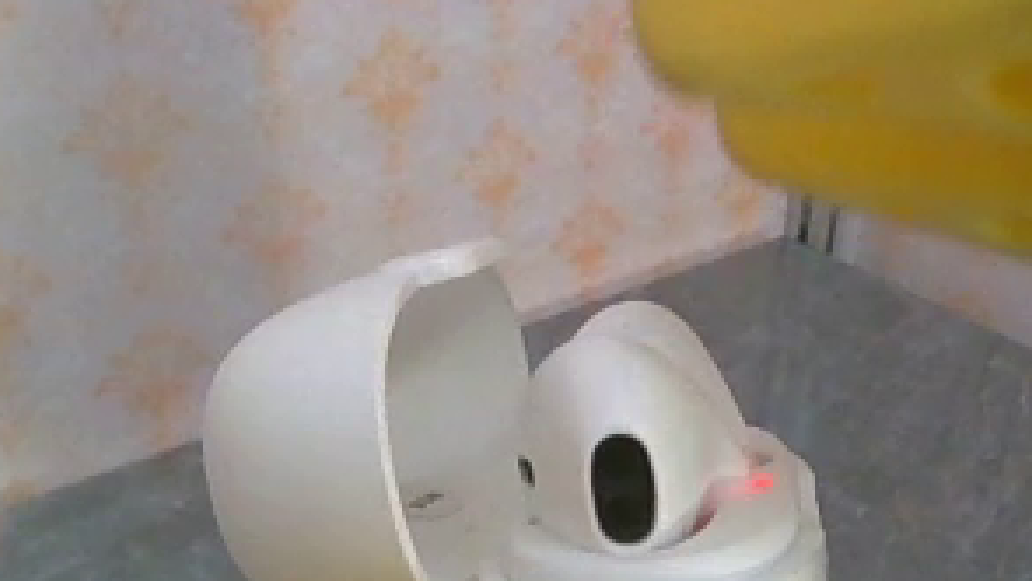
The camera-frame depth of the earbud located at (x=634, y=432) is 76 mm.
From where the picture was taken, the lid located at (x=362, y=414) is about 74 mm away.
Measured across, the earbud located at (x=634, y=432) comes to 14 mm.
